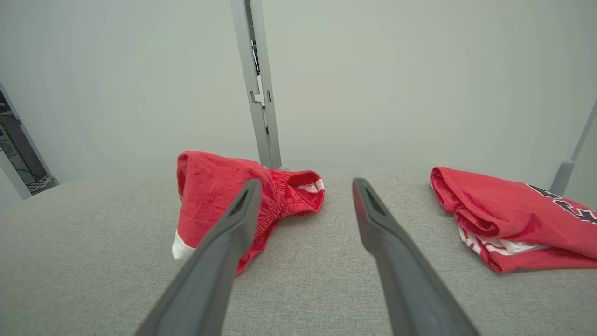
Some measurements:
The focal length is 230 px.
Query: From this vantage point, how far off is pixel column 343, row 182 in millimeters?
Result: 426mm
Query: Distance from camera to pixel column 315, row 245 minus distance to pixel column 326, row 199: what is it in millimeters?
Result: -89mm
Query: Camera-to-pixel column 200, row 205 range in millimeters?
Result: 208mm
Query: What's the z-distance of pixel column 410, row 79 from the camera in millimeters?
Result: 649mm
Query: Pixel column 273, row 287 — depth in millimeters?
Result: 241mm
